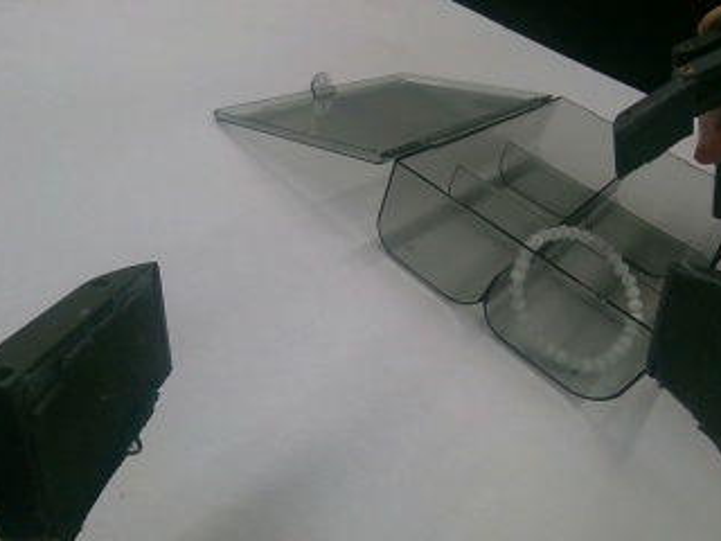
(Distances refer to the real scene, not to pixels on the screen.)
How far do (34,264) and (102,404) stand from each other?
135 millimetres

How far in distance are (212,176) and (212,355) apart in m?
0.108

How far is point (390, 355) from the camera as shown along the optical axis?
0.186m

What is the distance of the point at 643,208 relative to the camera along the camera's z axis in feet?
1.028

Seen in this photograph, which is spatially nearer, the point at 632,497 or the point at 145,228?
the point at 632,497

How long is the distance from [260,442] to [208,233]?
0.099 metres

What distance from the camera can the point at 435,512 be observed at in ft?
0.479

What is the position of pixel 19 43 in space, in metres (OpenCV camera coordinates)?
(-0.207, -0.137, 0.292)

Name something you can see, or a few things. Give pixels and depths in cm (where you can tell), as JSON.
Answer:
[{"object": "white bead bracelet", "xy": [575, 298]}, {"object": "box", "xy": [508, 204], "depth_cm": 29.0}, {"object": "open lid", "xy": [386, 111], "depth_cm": 32.9}]

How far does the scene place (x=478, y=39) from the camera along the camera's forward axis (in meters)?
0.554

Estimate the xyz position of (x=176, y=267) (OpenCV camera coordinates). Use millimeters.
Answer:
(-72, -1, 192)

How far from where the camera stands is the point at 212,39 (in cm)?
36.9

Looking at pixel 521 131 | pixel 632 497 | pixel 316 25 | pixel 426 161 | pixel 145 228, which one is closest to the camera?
pixel 632 497

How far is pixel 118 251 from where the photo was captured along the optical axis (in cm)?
19.0

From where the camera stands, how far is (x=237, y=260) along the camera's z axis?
20.3cm

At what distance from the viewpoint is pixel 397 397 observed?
6.79 inches

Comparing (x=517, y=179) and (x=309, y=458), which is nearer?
(x=309, y=458)

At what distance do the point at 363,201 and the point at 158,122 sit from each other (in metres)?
0.120
